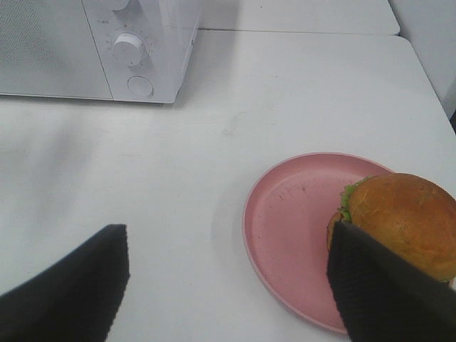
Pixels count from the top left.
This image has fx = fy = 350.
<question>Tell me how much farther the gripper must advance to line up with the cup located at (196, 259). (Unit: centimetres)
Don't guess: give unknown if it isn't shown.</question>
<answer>unknown</answer>
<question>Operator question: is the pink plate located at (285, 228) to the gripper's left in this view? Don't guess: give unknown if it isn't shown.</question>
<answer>Nope.</answer>
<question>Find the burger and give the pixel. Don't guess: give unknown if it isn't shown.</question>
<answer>(402, 214)</answer>
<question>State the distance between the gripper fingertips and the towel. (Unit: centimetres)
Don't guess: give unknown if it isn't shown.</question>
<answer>unknown</answer>
